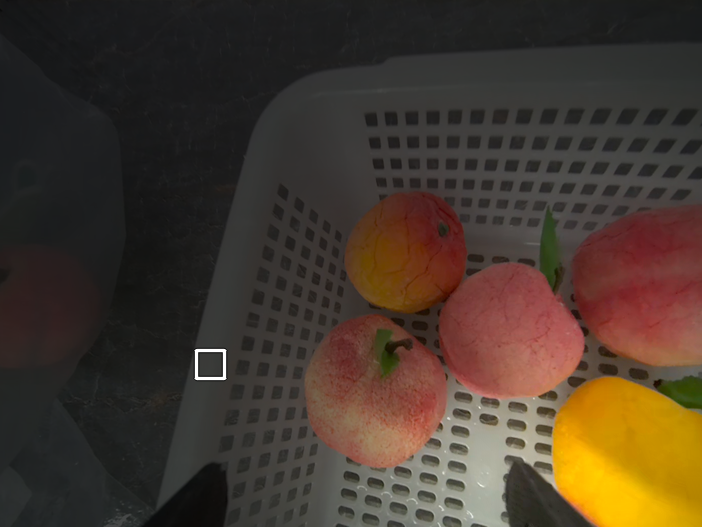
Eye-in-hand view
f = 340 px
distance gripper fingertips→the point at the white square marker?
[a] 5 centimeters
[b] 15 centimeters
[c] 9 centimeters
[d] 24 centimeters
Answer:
[c] 9 centimeters
